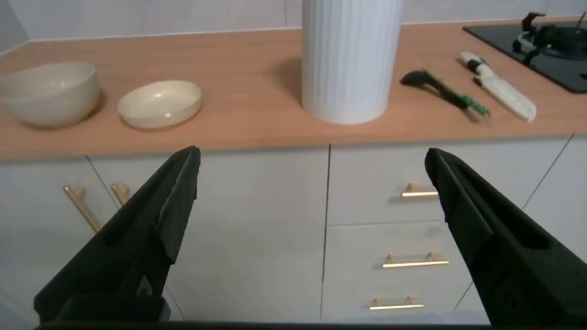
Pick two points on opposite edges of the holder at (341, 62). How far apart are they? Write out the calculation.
Actual size ≈ 13.1 cm
Opposite edges: (302, 62), (394, 62)
Apparent size = 394 - 302 = 92 px
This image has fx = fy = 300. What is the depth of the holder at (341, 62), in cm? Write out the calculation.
Distance = focal length · actual size / apparent size = 300 · 13.1 / 92 = 42.7 cm
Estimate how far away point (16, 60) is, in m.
0.717
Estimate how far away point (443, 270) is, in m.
0.744
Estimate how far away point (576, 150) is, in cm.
48.9
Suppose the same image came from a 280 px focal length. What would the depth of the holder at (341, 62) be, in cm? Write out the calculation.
Distance = focal length · actual size / apparent size = 280 · 13.1 / 92 = 39.9 cm
